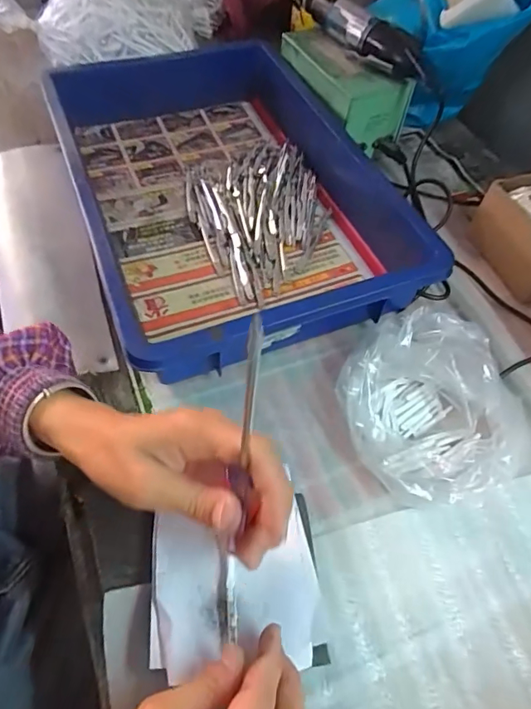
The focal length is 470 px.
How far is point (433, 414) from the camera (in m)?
0.337
